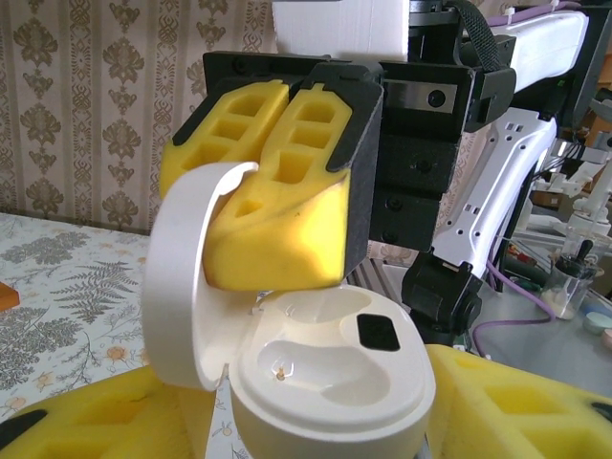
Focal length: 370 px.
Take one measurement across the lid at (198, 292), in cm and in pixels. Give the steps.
Actual span: about 4.2 cm
Endpoints: (198, 387), (200, 167)
Apparent span = sqrt((200 - 198)^2 + (387 - 167)^2) = 220 px
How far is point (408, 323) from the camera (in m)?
0.084
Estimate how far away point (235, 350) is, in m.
0.074
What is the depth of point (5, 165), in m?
0.686
